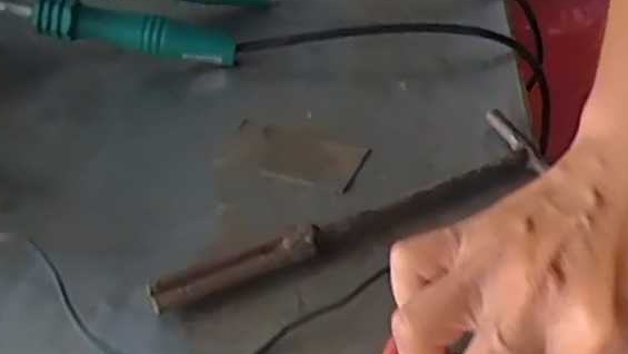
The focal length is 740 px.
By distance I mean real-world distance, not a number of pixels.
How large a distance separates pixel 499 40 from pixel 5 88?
32.8 centimetres

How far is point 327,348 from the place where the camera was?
336 mm

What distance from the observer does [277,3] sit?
55.0 centimetres

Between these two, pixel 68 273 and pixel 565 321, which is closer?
pixel 565 321

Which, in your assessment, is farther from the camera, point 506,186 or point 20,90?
point 20,90

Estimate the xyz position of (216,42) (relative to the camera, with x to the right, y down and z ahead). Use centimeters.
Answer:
(-6.5, -8.9, 50.0)

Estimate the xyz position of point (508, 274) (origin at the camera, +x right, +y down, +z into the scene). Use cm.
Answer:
(7.0, 3.5, 26.4)

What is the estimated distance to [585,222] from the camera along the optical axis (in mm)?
268

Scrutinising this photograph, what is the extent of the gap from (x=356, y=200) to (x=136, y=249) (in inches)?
4.76

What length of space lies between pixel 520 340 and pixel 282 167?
210mm

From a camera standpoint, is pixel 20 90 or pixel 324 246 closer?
pixel 324 246

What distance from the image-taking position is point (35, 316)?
361 millimetres

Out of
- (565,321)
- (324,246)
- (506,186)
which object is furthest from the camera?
(506,186)

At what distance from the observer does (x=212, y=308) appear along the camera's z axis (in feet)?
1.172

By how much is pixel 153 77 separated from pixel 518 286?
12.89 inches

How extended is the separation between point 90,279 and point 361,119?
0.186 m

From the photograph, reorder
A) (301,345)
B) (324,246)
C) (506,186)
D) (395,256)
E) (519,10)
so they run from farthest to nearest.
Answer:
(519,10), (506,186), (324,246), (301,345), (395,256)

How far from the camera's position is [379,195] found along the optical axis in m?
0.421

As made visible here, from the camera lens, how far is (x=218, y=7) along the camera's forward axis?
544 millimetres

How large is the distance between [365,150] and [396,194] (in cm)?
3.2

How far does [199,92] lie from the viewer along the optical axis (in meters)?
0.502

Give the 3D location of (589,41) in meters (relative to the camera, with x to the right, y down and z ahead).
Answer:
(0.489, -0.240, 1.298)

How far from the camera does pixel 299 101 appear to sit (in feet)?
1.570
